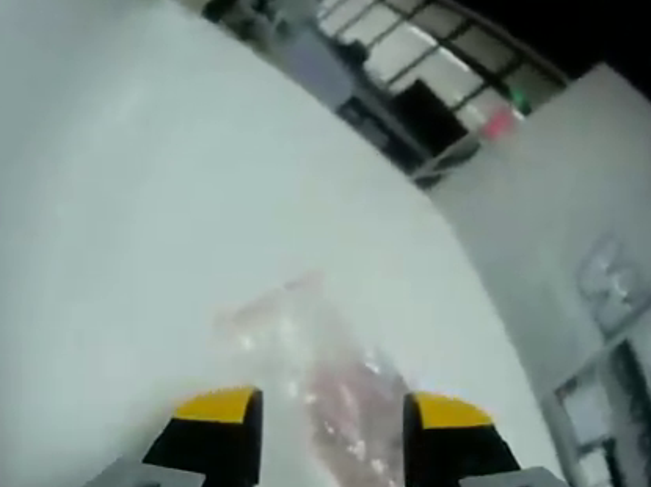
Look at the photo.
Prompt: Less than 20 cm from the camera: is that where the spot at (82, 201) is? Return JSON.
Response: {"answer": true}

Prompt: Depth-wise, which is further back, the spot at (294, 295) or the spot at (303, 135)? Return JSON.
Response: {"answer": "spot at (303, 135)"}

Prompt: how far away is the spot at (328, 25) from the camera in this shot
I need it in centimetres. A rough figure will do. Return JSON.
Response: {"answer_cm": 434}

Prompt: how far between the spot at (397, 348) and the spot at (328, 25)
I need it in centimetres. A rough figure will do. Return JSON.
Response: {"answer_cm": 534}

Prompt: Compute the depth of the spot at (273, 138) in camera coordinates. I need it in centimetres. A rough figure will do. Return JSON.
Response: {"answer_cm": 30}

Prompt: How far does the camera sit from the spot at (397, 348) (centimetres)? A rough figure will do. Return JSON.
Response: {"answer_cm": 25}

